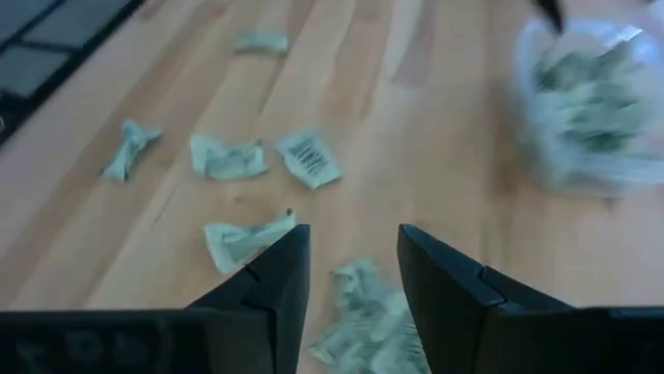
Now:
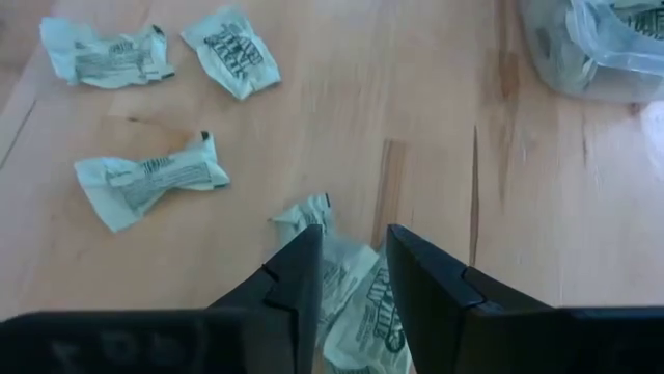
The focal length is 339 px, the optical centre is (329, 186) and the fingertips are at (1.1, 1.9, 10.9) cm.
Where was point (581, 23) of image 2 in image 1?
[552, 142]
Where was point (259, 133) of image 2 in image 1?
[325, 212]
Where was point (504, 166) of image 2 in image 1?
[507, 243]
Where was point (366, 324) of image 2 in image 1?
[401, 351]
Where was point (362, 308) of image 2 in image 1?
[397, 338]
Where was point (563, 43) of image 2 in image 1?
[544, 153]
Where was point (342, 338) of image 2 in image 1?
[384, 360]
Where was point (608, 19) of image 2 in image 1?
[571, 139]
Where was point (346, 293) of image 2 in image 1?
[386, 326]
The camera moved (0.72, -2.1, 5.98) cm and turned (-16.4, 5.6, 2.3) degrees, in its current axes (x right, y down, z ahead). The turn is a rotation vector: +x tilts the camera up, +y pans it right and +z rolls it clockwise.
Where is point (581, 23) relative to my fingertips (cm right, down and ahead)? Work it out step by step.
Match in image 1: (552, 142)
Lens distortion: small
Without the rotation = (552, 142) rotated by (16.4, -5.6, -2.3) degrees = (519, 34)
Shift in x = 519 − 581 = -62 px
Pixels from centre = 519 − 329 = 190 px
Depth = (focal length × move right − pixels from centre × move ahead) / shift = (339 × 0.72 − 190 × 5.98) / (-62) = (244.08 − 1136.2) / (-62) = -892.12 / (-62) = 14.4 cm
Right of the camera ≈ 10.9 cm
Down from the camera ≈ -7.1 cm
Offset = (right, down, depth) − fingertips = (10.9, -7.1, 14.4) − (1.1, 1.9, 10.9) = (9.8, -9.0, 3.5) cm
Would closing now pinch that exact spot? no
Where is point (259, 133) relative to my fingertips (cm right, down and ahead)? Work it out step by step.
Match in image 1: (325, 212)
Lens distortion: small
Without the rotation = (325, 212) rotated by (16.4, -5.6, -2.3) degrees = (290, 114)
Shift in x = 290 − 259 = 31 px
Pixels from centre = 290 − 329 = -39 px
Depth = (focal length × move right − pixels from centre × move ahead) / shift = (339 × 0.72 − (-39) × 5.98) / 31 = (244.08 − (-233.22)) / 31 = 477.3 / 31 = 15.4 cm
Right of the camera = (x − centre x) × depth / focal length = (259 − 329) × 15.4 / 339 = -3.2 cm
Down from the camera = (y − centre y) × depth / focal length = (133 − 186) × 15.4 / 339 = -2.4 cm
Offset = (right, down, depth) − fingertips = (-3.2, -2.4, 15.4) − (1.1, 1.9, 10.9) = (-4.3, -4.3, 4.5) cm
Would closing now pinch that exact spot? no
